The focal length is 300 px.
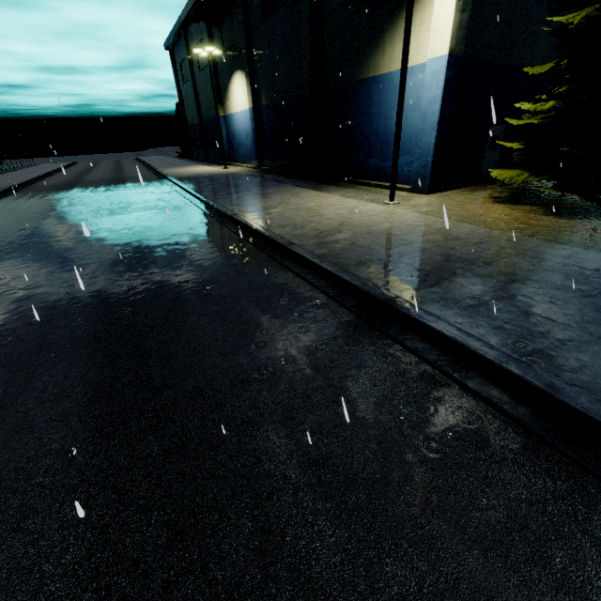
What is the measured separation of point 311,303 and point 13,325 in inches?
218

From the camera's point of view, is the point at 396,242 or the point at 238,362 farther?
the point at 396,242

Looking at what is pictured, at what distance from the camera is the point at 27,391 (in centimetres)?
403

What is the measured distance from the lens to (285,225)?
9.83 m

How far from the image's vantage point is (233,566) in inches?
89.4

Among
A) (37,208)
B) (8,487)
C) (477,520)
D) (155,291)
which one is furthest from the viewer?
(37,208)

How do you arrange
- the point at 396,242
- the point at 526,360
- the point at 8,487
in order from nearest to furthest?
the point at 8,487 → the point at 526,360 → the point at 396,242

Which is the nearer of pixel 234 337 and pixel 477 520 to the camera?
pixel 477 520

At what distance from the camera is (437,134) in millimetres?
13023

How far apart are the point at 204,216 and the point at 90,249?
461cm

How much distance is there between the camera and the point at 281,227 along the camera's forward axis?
965cm

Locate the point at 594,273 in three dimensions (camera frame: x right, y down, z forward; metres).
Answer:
(5.58, -0.51, 5.70)

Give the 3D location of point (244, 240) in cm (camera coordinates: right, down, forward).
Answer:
(-176, -188, 948)

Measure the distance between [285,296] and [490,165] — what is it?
16864 millimetres

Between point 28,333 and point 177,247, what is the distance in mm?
4626

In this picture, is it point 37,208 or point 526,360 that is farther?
point 37,208

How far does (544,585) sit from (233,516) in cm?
233

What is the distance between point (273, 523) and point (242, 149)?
36.2 meters

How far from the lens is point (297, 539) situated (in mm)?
2402

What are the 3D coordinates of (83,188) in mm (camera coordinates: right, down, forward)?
(-17035, -8793, 23547)

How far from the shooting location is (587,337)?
13.2 ft

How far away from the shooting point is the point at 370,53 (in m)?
15.3

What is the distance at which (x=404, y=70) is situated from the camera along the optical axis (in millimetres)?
10703
